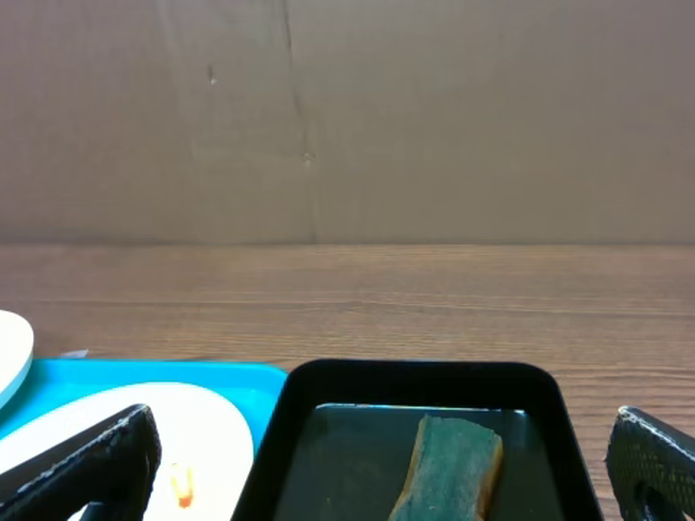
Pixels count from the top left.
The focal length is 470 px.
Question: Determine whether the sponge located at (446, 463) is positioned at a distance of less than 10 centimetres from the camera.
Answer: No

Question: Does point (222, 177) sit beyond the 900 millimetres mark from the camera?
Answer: No

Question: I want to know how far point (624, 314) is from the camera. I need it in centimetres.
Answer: 43.4 centimetres

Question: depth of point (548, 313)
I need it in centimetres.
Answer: 44.9 centimetres

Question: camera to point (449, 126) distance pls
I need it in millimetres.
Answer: 547 millimetres

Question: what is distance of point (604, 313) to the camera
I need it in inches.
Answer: 17.3 inches

